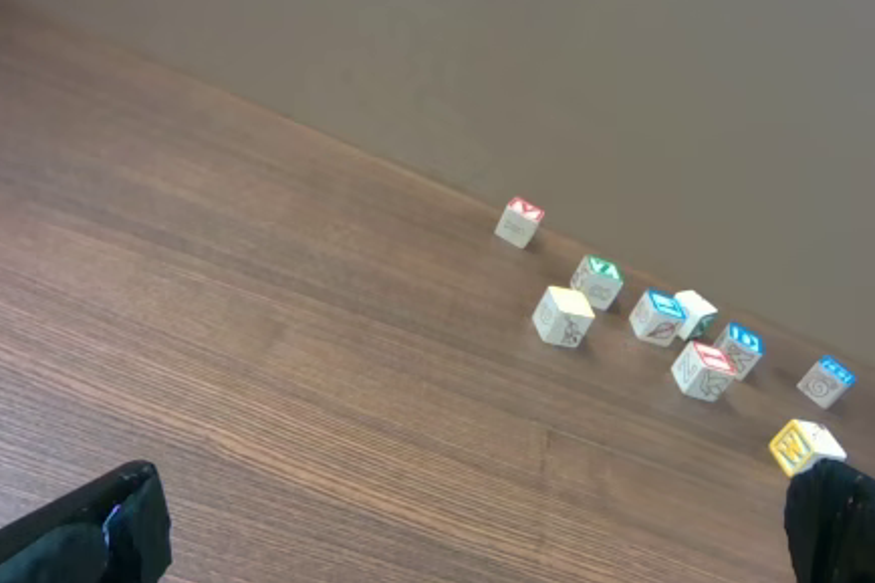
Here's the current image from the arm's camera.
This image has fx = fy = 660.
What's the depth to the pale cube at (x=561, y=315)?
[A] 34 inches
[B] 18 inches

[B]

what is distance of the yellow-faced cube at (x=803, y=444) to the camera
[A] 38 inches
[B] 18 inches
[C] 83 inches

[B]

